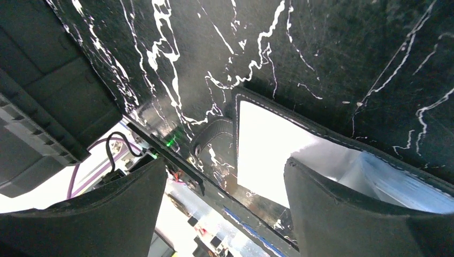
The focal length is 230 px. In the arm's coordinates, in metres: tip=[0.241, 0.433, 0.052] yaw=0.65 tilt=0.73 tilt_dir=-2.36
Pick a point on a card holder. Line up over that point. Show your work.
Card holder: at (268, 145)
Spot straight below the gripper: (245, 139)
Error right in the image ~ 0.016 m
Error up in the image ~ 0.008 m, ignoring height (the point only appears below the landing spot because of the viewpoint)
Image right, in the arm's axes = (cos(yaw), sin(yaw)) = (cos(0.65), sin(0.65)) = (0.796, 0.605)
Image up, in the arm's axes = (-sin(yaw), cos(yaw)) = (-0.605, 0.796)
Move = error right * image right + error up * image up = 0.016 * (0.796, 0.605) + 0.008 * (-0.605, 0.796) = (0.008, 0.016) m
New position = tip + move = (0.241, 0.433) + (0.008, 0.016) = (0.249, 0.449) m
Length of the move = sqrt(0.008**2 + 0.016**2) = 0.018 m
Already lined up (within 0.02 m)? 0.018 < 0.02, so yes
